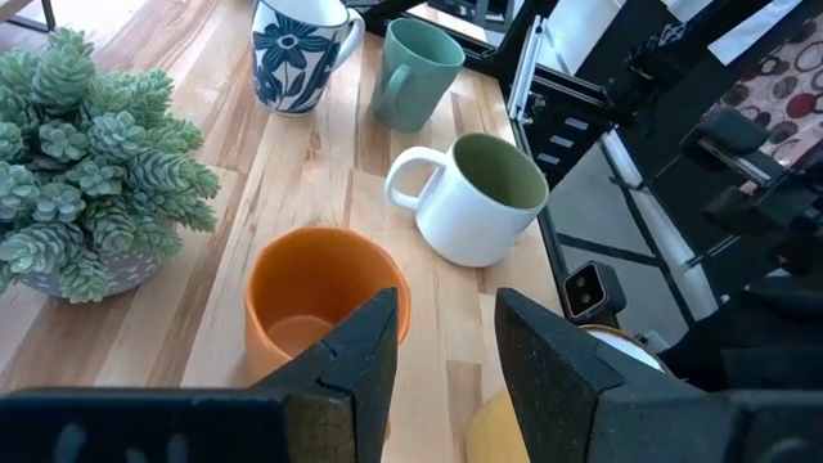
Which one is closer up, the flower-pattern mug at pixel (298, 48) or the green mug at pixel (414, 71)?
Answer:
The flower-pattern mug.
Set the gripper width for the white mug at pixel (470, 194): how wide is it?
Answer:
11.8 centimeters.
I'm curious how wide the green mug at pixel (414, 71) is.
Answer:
7.7 centimeters.
